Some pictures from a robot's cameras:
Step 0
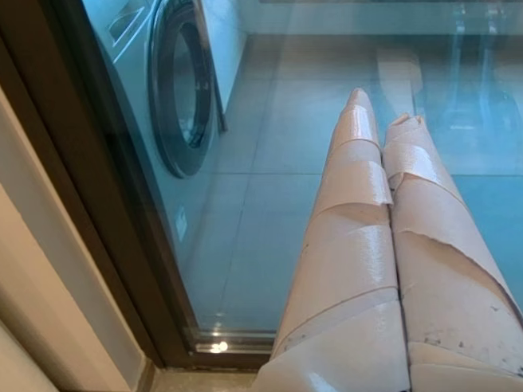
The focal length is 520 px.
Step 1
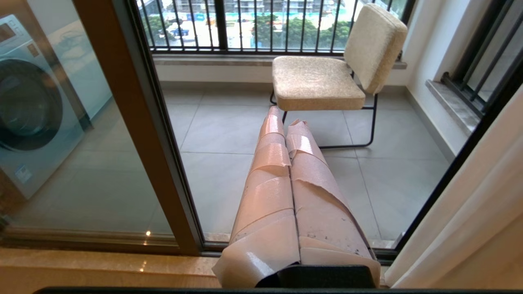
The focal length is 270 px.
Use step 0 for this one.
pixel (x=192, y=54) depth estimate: 0.779 m.
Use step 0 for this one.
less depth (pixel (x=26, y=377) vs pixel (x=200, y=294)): Pixel (x=26, y=377).
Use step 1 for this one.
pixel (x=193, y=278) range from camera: 1.043 m.
